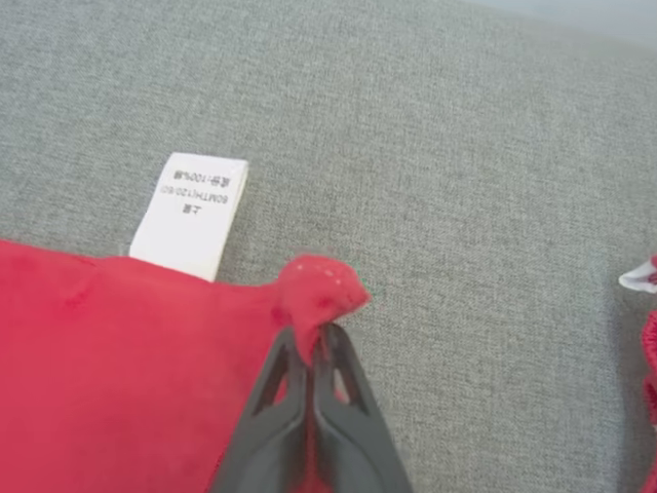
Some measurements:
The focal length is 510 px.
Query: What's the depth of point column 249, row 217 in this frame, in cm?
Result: 17.3 cm.
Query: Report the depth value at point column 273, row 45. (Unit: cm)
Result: 21.9 cm.
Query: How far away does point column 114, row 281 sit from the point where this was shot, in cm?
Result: 13.8 cm.
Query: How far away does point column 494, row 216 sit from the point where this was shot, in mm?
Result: 193 mm.
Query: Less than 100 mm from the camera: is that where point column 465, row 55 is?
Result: Nope.
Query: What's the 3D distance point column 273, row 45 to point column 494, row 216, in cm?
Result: 11.2 cm.
